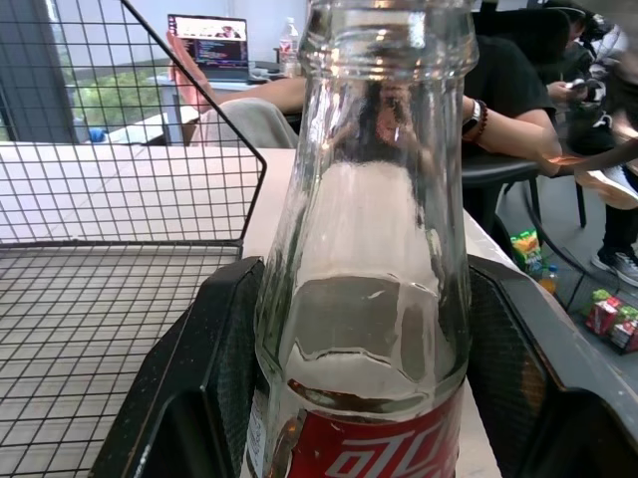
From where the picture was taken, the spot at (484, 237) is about 330 mm away.
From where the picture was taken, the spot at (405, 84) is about 68 mm away.
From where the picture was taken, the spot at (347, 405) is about 69 mm away.
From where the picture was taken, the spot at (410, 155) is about 73 mm away.
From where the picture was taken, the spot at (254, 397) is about 79 mm away.
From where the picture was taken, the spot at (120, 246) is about 313 mm away.
